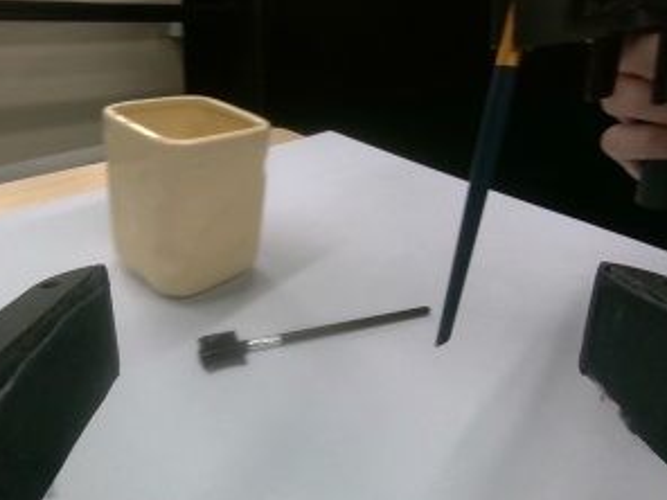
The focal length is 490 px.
<question>Quick question, how long is the cream square cup @ (185,143)? Roughly is fine.</question>
<answer>0.14 meters.</answer>
<question>What gripper opening do I need for the cream square cup @ (185,143)? Roughly is fine.</question>
<answer>0.09 meters.</answer>
